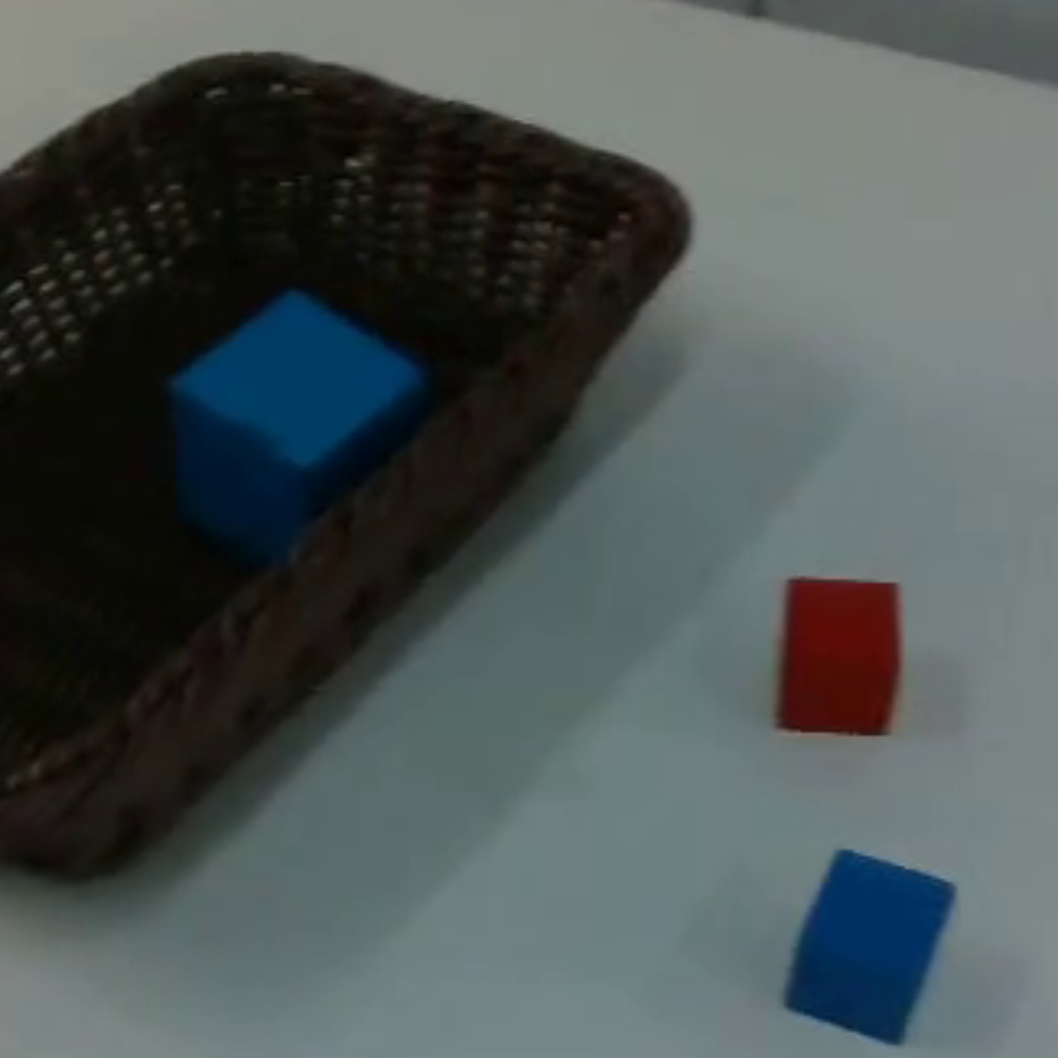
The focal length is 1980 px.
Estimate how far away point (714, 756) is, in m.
0.52
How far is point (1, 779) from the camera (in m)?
0.44
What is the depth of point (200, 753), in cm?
48.1
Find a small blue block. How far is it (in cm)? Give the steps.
Location: (880, 916)
Edge pixels: (837, 1024), (898, 865)
Apparent span = sqrt((898 - 837)^2 + (1024 - 865)^2) = 170 px
Real span ≈ 3.9 cm
Depth = focal length * real span / apparent span = 1980 * 3.9 / 170 = 45.4 cm
